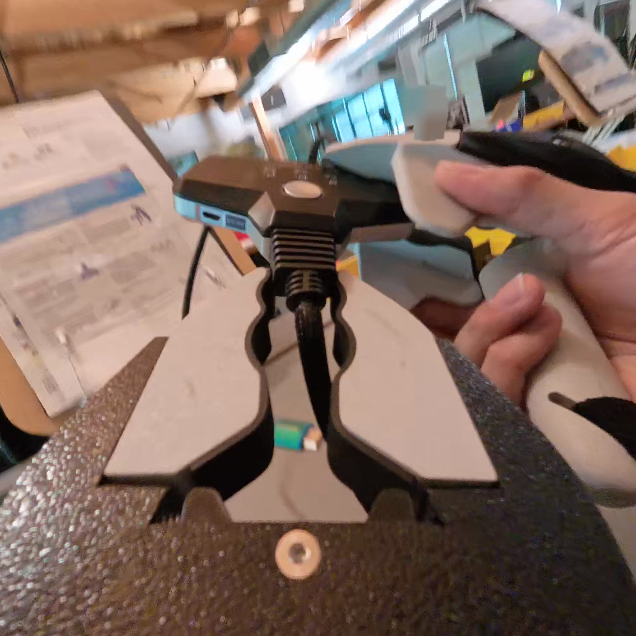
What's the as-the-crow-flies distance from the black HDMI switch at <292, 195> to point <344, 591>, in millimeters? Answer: approximately 124 mm
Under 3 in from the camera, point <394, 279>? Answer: no
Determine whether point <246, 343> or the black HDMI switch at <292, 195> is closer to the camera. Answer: point <246, 343>
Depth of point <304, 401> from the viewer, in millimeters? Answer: approximately 447 mm
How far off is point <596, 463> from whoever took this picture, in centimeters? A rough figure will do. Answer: approximately 10 cm
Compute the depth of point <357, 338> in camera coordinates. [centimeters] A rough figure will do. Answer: approximately 9 cm
